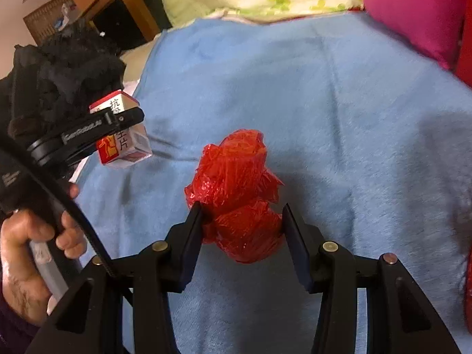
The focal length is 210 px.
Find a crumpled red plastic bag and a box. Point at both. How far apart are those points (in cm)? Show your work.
Crumpled red plastic bag: at (239, 197), depth ≈ 11.6 cm
Box: at (123, 132), depth ≈ 19.2 cm
Difference across the image ≈ 12.9 cm
Depth difference = 19.2 - 11.6 = 7.6 cm
Distance = sqrt(difference across the image^2 + depth difference^2) = sqrt(12.9^2 + 7.6^2) = 15.0 cm
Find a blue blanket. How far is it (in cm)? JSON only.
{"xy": [358, 115], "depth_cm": 20.8}
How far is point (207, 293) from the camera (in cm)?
15.1
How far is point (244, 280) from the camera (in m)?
0.150
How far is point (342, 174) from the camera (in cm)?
17.7
